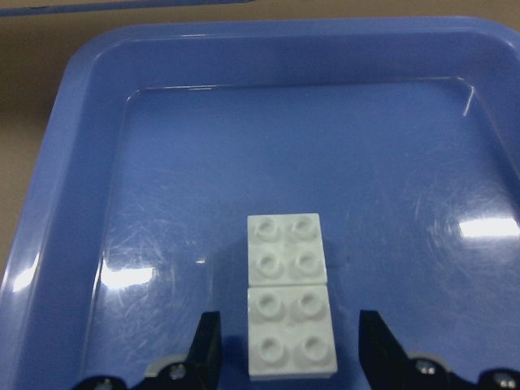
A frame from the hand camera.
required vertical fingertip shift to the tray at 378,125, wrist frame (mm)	94 up
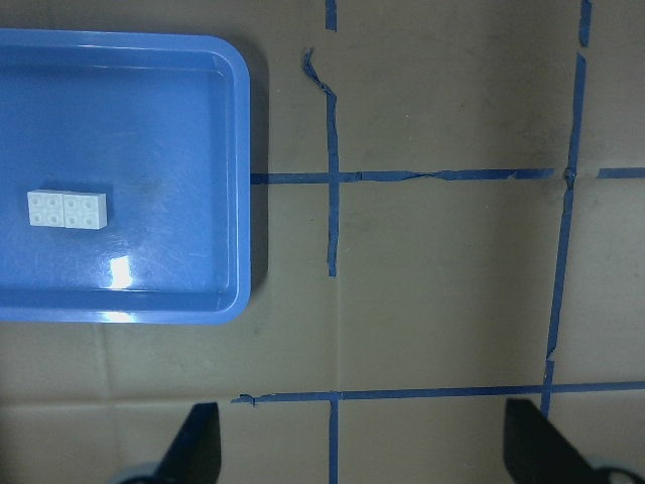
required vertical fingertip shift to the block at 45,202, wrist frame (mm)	70 up
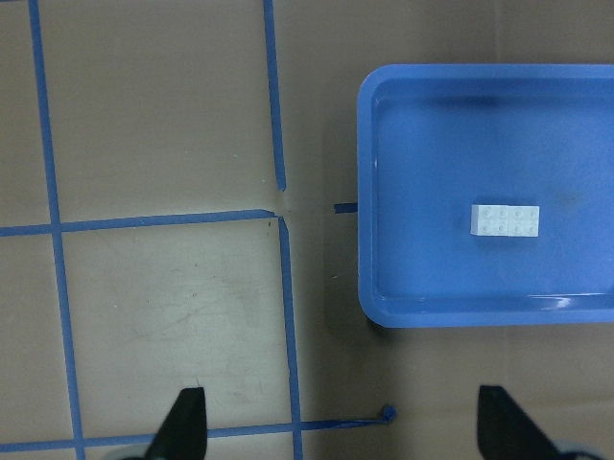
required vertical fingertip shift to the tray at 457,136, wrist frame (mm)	126 up
